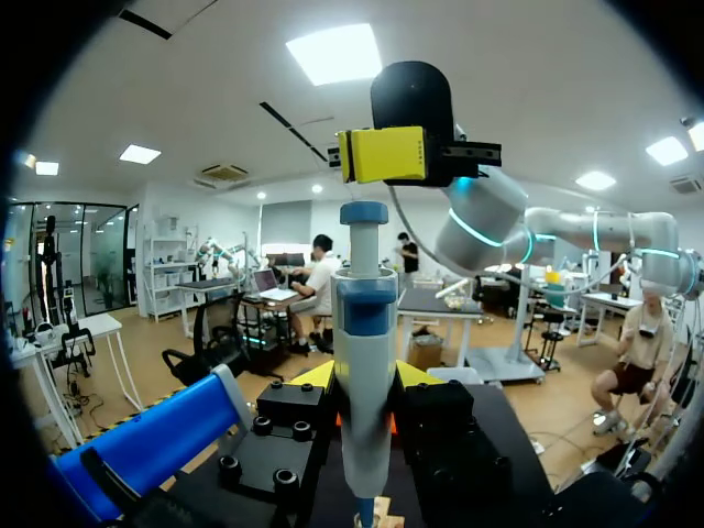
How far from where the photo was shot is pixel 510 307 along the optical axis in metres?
4.131

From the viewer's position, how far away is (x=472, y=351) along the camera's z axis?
2412 mm

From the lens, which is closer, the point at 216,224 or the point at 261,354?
the point at 261,354

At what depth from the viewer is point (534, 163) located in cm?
247.1

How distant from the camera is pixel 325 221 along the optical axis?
5.613 meters

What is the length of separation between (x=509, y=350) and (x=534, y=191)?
326.1cm

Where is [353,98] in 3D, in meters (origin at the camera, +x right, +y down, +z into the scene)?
(-0.082, -1.657, 1.737)

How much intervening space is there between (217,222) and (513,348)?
19.576 feet

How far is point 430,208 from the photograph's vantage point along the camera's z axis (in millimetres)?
5060

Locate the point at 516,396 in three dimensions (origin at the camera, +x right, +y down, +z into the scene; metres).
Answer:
(1.374, 1.087, 1.540)

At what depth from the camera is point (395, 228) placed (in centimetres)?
512.2

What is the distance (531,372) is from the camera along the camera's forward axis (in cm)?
172.4

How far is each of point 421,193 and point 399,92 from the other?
198.95 inches

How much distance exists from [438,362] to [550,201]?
14.712 ft

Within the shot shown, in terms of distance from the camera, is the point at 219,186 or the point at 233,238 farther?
the point at 233,238

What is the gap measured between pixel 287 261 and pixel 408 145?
19.113 feet

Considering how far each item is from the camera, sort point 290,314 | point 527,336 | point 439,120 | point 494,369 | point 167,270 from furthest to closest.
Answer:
point 167,270
point 527,336
point 290,314
point 494,369
point 439,120

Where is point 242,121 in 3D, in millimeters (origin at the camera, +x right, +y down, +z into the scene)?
(-1306, -1672, 1893)

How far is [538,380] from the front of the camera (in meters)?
1.666

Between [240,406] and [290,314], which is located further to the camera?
[290,314]

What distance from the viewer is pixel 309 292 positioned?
242.2 centimetres

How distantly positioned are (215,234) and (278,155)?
110.04 inches

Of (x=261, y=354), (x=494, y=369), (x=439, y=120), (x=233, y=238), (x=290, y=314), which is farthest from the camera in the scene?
(x=233, y=238)
